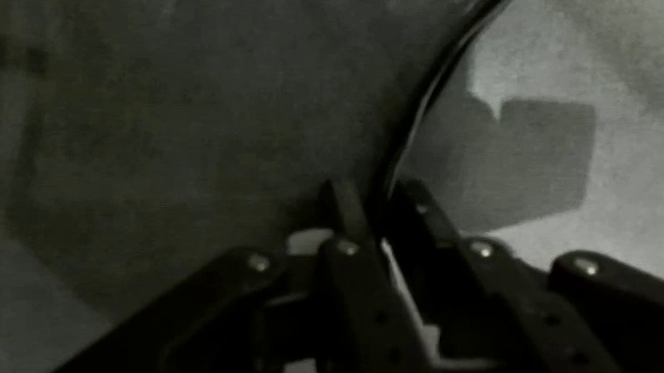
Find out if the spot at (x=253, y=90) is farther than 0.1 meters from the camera yes
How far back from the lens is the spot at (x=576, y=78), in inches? 6.8
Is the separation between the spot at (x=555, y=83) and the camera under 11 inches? yes
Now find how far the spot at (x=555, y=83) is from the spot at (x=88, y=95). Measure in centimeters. 12.8
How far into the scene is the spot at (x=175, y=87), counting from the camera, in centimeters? 17.0
